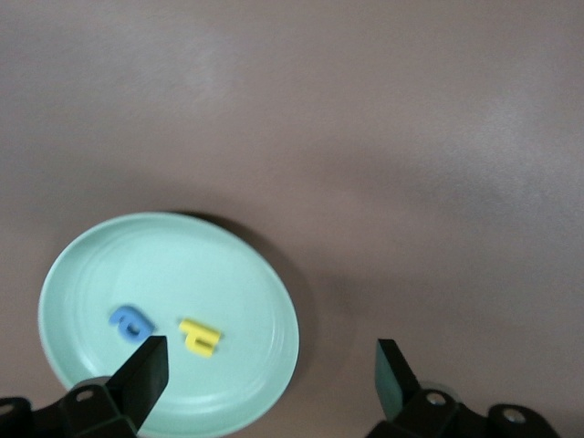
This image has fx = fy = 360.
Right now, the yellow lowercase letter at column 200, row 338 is 15.2 cm from the gripper tips.
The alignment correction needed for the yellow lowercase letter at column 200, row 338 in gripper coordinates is 6.9 cm to the left and 4.6 cm down.
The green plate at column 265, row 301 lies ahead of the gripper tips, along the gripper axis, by 11.7 cm.
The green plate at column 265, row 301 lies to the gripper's left.
